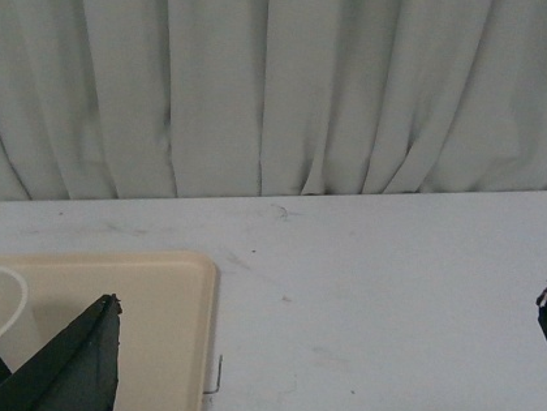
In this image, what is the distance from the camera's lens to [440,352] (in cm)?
42.5

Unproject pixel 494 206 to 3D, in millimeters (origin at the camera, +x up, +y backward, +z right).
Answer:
(-1, -600, 254)

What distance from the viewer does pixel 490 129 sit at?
0.556 meters

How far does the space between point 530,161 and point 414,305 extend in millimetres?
250

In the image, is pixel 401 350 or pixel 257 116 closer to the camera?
pixel 401 350

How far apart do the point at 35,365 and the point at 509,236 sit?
0.555 metres

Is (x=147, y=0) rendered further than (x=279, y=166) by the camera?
No

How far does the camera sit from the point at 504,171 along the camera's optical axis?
0.602m

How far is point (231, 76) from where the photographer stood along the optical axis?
20.01 inches

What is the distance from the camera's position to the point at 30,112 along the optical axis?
1.745 ft

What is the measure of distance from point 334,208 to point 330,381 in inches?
9.41

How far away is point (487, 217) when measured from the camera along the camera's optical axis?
22.93 inches

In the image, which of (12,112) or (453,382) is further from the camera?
(12,112)

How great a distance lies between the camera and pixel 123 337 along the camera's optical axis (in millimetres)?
433

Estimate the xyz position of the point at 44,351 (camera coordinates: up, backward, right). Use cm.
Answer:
(-2.3, -8.1, -3.5)

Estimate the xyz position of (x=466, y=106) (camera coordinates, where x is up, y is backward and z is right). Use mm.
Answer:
(103, -536, 201)

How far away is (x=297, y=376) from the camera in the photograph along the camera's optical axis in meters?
0.405

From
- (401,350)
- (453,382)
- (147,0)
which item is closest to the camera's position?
(453,382)

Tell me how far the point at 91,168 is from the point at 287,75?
247mm

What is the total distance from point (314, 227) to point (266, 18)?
0.224m

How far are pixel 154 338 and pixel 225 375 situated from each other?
71 mm

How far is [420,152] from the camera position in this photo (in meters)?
0.566

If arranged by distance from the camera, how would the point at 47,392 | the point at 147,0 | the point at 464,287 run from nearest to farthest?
the point at 47,392 < the point at 147,0 < the point at 464,287
